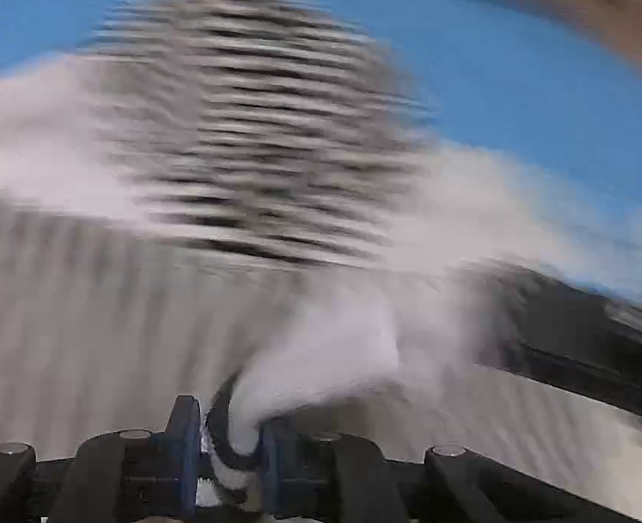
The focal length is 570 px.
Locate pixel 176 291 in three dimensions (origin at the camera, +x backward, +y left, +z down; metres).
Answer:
(-0.264, 0.068, 0.014)

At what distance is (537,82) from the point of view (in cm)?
64.6

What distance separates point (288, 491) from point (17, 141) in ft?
0.88

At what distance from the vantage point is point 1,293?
0.735ft

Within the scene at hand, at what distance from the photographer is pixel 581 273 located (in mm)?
405

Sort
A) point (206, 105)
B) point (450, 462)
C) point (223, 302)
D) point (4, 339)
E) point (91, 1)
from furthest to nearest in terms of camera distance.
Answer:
point (91, 1) → point (206, 105) → point (223, 302) → point (4, 339) → point (450, 462)

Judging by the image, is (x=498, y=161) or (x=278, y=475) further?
(x=498, y=161)

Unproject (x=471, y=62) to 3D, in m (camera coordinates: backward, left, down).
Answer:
(-0.599, -0.173, -0.221)

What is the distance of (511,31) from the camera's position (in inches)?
29.55

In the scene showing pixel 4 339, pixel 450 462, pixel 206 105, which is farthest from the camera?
pixel 206 105

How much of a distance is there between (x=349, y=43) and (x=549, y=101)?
0.34m

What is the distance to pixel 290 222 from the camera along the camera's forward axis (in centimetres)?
31.6

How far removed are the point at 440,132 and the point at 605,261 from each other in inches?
6.88

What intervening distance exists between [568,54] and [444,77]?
40.3 centimetres

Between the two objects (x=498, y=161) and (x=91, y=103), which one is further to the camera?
(x=498, y=161)

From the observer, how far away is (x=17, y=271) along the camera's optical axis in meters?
0.23

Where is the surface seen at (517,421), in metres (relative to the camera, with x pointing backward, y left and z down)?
(-0.285, -0.107, 0.084)

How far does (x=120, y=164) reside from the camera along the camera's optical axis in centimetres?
29.8

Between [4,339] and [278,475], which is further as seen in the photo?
[4,339]

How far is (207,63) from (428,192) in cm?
17.2

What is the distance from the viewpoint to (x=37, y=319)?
224 mm

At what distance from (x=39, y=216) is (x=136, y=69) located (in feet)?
0.38

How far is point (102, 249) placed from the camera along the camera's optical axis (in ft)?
0.85
